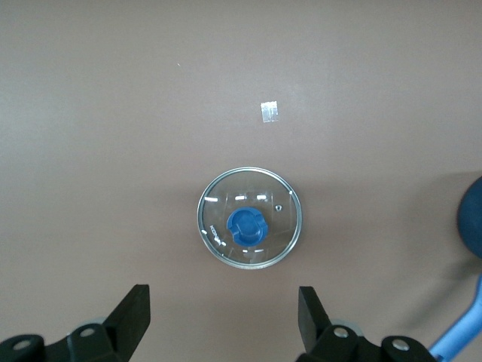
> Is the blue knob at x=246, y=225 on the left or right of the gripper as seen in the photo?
Right
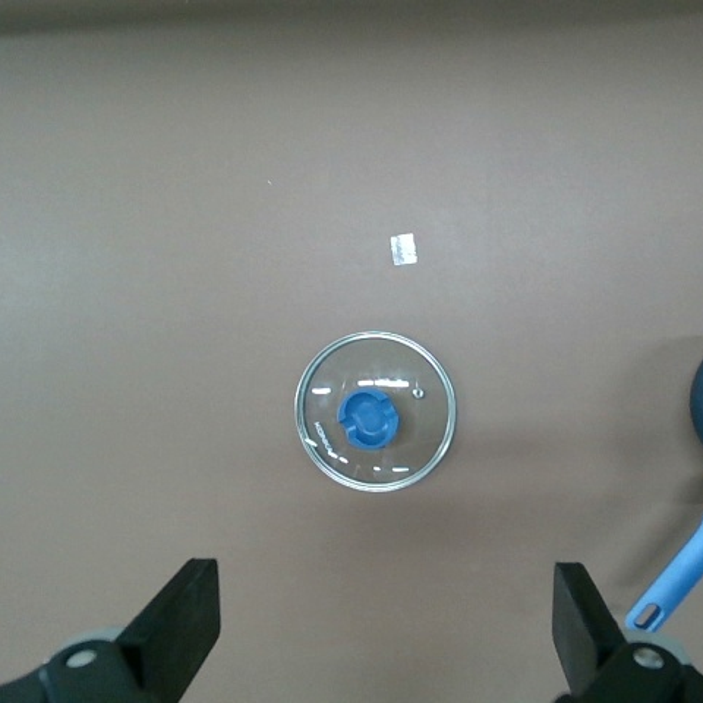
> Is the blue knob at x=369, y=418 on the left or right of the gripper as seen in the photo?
Left
